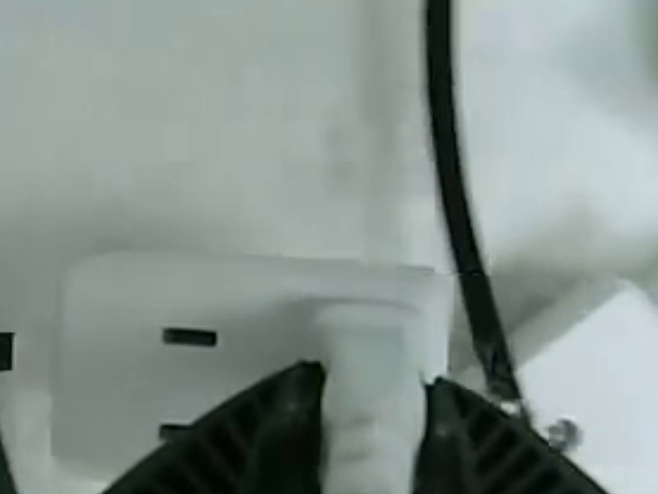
1. How far apart are the white two-prong plug at pixel column 367, row 395 and the white outlet block at pixel column 172, row 359 in real space, point to point?
about 3.2 cm
2. Estimate depth: the white two-prong plug at pixel column 367, row 395.
about 12.8 cm
3. Which object, point column 176, row 96 or the white outlet block at pixel column 172, row 359, has more distance to the camera?
point column 176, row 96
4. How far does point column 630, row 431 sit from point column 545, row 473?
about 5.9 cm
5. need distance point column 176, row 96 to point column 108, row 150
about 1.5 cm
